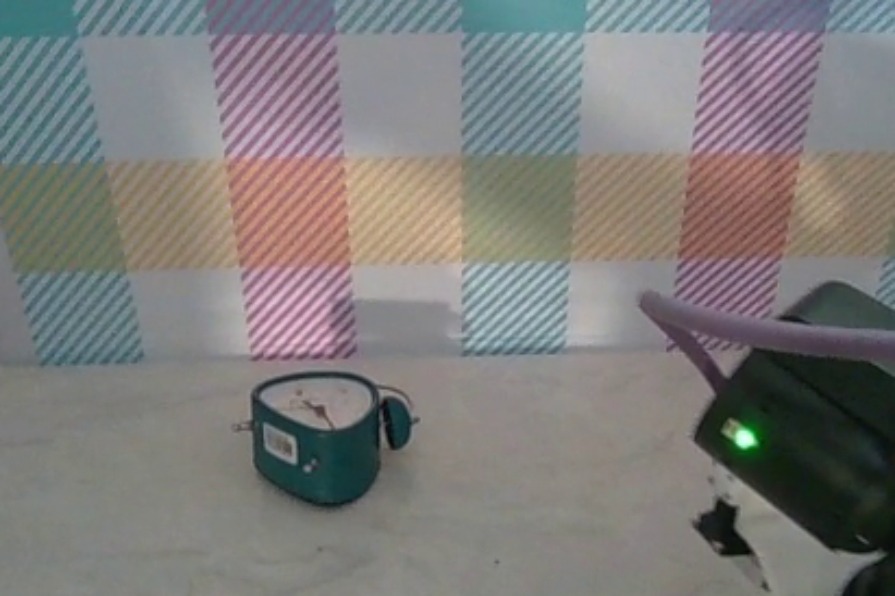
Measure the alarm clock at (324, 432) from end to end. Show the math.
Physical size ≈ 9.0 cm
Opposite edges: (251, 398), (379, 458)
Size in the image = sqrt((379 - 251)^2 + (458 - 398)^2) = 141 px
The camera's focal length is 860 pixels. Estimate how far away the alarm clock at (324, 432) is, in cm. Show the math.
Distance = focal length * physical size / size in the image = 860 * 9.0 / 141 = 54.9 cm
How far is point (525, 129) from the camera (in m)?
0.635
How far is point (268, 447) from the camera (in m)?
0.541
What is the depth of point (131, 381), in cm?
67.5
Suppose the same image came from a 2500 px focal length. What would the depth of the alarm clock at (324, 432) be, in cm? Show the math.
Distance = focal length * physical size / size in the image = 2500 * 9.0 / 141 = 159.6 cm
